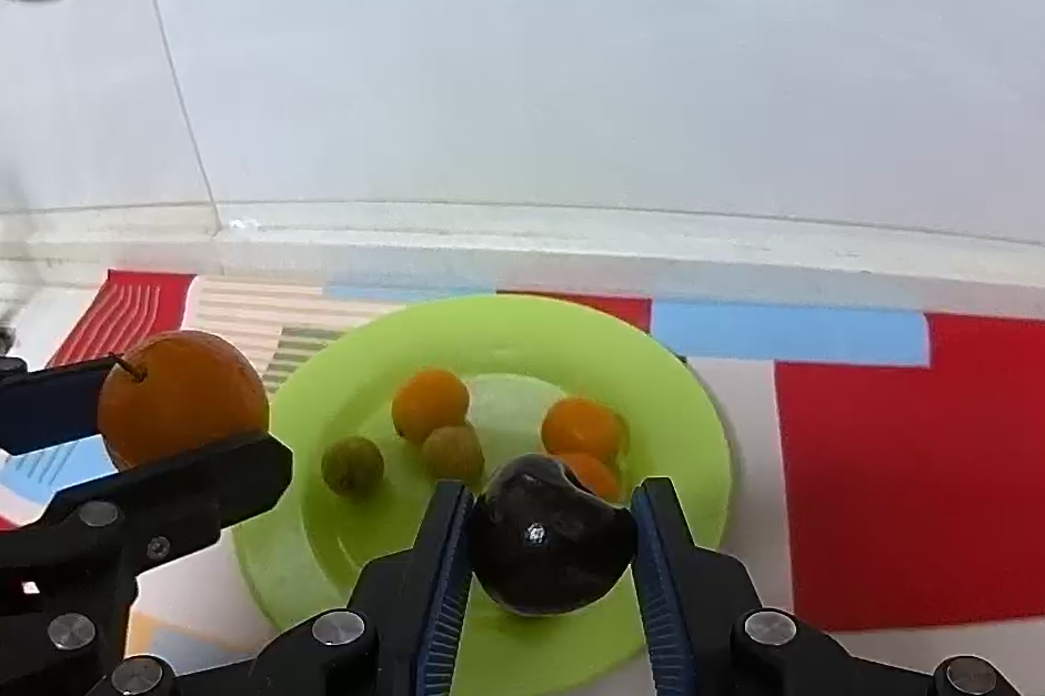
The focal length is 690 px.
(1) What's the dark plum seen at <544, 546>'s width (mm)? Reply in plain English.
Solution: Approximately 27 mm.
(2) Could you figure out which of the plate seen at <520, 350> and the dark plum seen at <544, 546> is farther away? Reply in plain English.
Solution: The plate is more distant.
